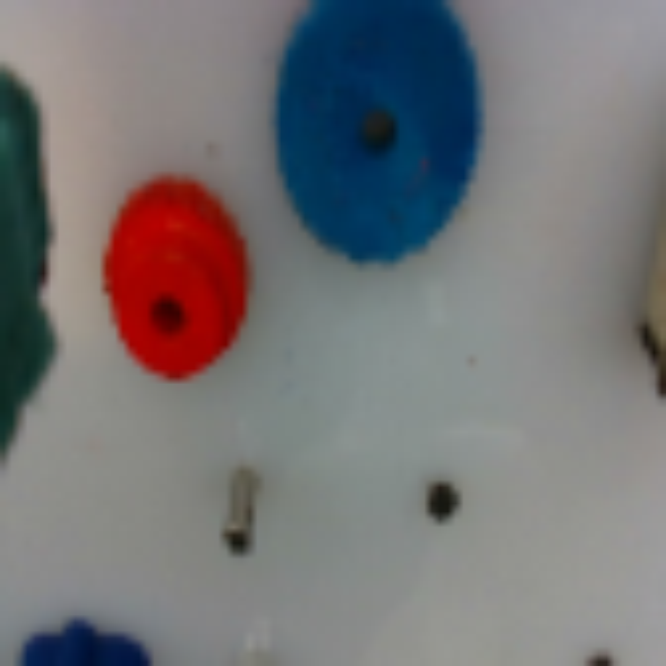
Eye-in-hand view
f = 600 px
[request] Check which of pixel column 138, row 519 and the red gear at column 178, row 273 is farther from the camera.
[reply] pixel column 138, row 519
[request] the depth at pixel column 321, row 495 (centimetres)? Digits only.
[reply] 35.1
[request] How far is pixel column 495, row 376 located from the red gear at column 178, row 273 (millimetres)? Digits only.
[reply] 173
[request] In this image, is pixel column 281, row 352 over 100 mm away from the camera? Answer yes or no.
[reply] Yes
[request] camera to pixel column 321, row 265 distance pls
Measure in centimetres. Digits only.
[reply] 30.2
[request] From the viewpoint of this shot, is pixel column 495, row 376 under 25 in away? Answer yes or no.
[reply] Yes
